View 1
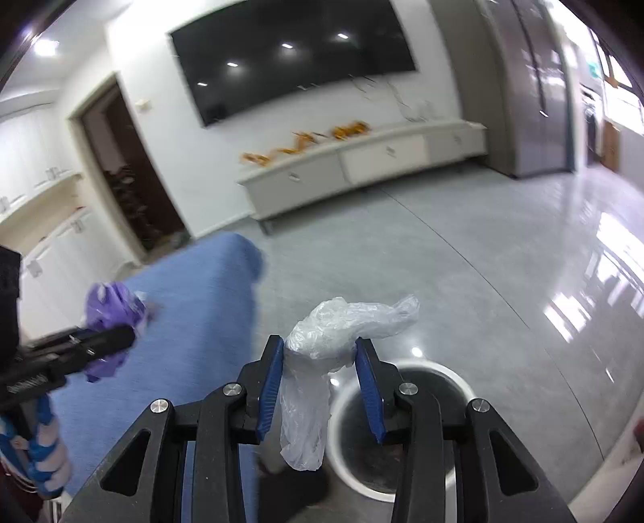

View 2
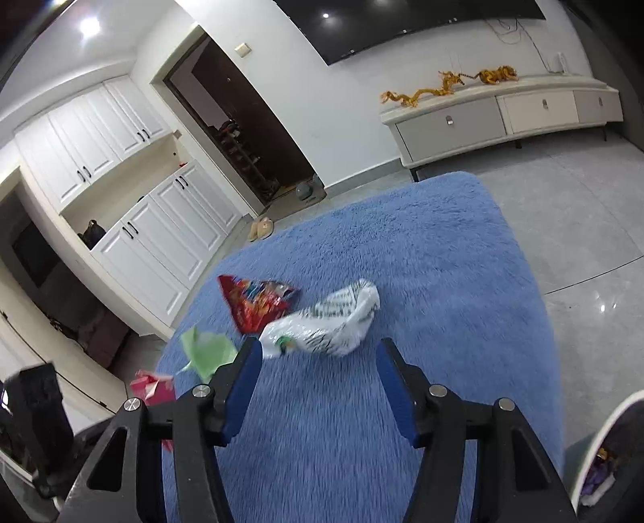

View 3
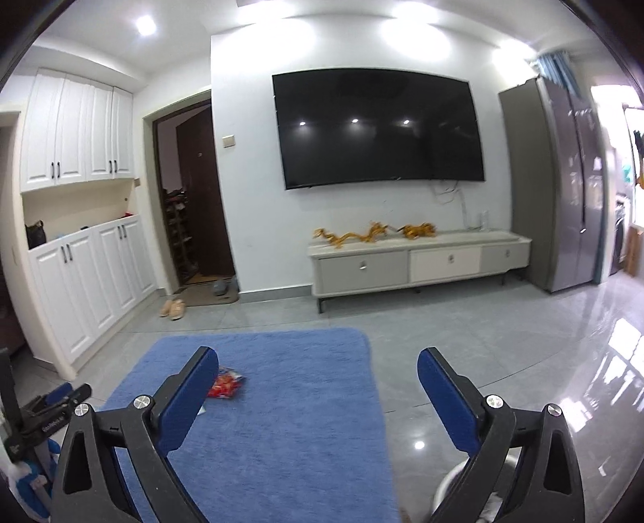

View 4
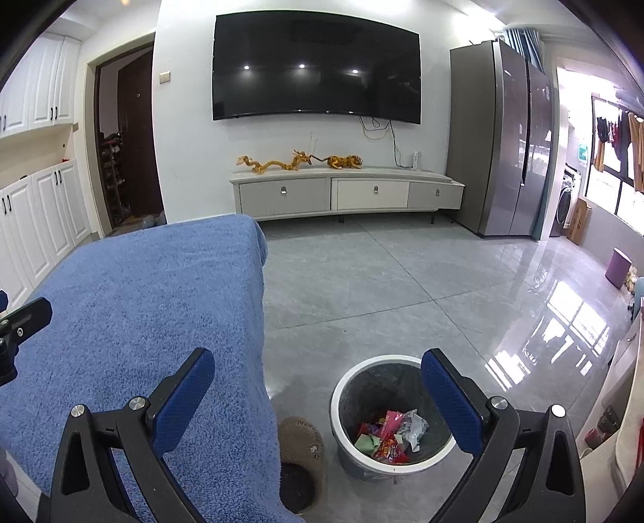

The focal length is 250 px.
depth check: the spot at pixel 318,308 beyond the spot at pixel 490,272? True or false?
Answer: False
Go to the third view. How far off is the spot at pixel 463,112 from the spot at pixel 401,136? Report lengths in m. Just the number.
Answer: 0.63
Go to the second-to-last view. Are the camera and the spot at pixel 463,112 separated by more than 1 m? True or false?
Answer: True
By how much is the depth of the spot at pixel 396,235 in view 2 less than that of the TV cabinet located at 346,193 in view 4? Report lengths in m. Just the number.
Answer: 1.32
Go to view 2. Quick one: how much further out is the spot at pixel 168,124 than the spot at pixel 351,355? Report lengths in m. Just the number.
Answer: 1.56
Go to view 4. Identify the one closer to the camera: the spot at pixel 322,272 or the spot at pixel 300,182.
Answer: spot at pixel 322,272
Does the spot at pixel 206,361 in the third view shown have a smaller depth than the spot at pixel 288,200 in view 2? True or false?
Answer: True
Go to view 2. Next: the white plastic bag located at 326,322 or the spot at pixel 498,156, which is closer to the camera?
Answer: white plastic bag located at 326,322
